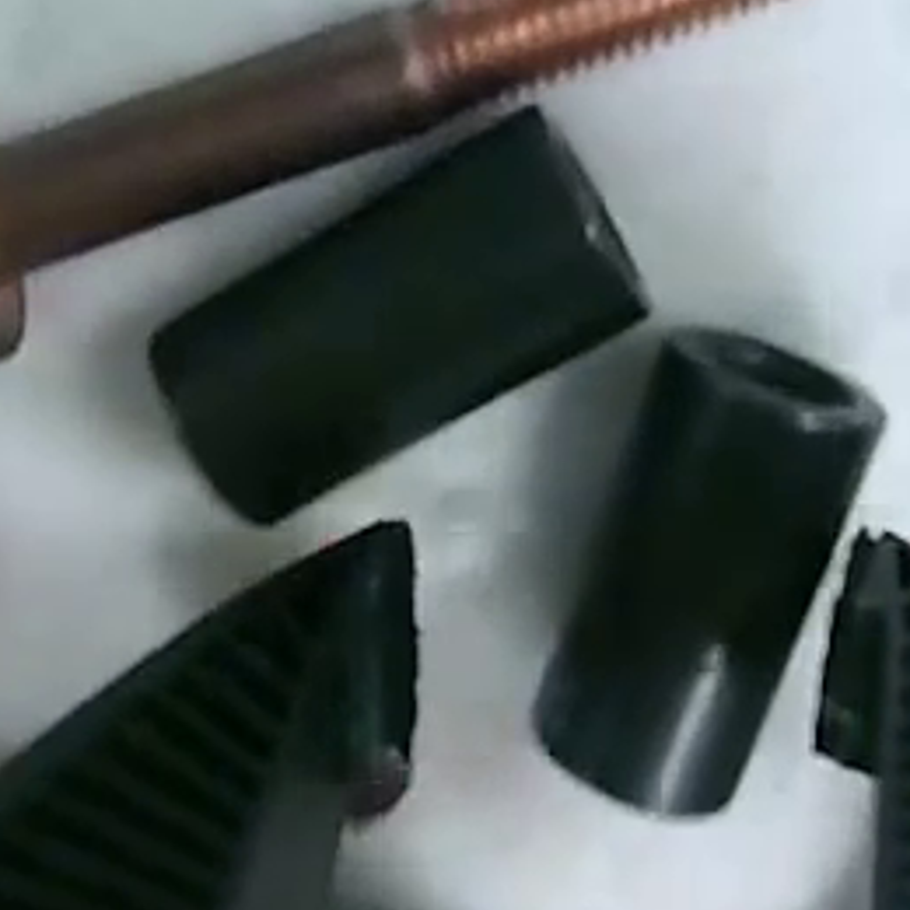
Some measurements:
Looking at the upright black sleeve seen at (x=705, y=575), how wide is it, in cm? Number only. 1.7
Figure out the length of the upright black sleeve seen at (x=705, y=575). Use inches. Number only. 1.5
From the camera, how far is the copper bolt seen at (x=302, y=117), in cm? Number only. 11.4
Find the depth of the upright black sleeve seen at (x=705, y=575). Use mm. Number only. 117
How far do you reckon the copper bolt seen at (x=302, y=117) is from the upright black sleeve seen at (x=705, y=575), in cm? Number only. 4.5
